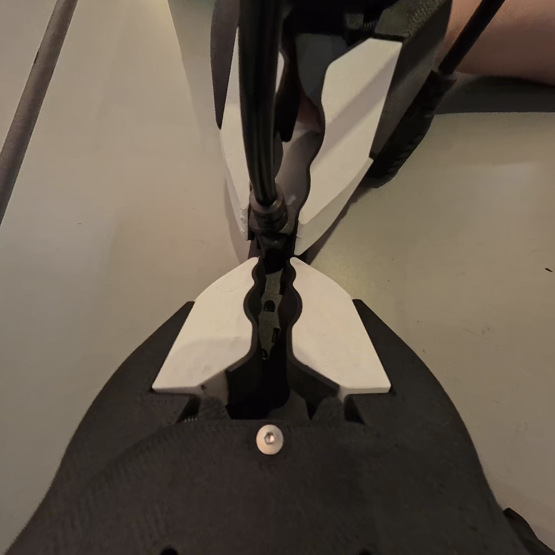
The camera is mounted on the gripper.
Operator: In the actual world, the point at (114, 288) is how far from the point at (167, 202), in m? A rough figure will do.
Robot: 0.08m
Operator: In the actual world, the point at (82, 223) is how far from the point at (436, 376), in m? A rough figure will do.
Robot: 0.28m
Operator: In the actual world, the point at (520, 79) is how far from the point at (54, 490), in m? A rough figure will do.
Robot: 0.36m
Operator: Is the distance from the camera to the point at (502, 186) smaller than the distance from the camera to the point at (436, 376)? Answer yes or no.
Robot: no
Operator: Estimate how far from the lens the point at (54, 490) is. Report lengths in m. A rough figure will do.
Robot: 0.05m
Operator: For this image, determine the depth of the point at (167, 202). Report lengths in m. A rough figure will do.
Robot: 0.19m
Operator: Tell me how far into the scene the point at (520, 79) sits, measured from the camera. Report lengths in m. A rough figure will do.
Robot: 0.20m
Operator: Find the depth of the point at (114, 288). Report lengths in m. A rough figure will do.
Robot: 0.17m
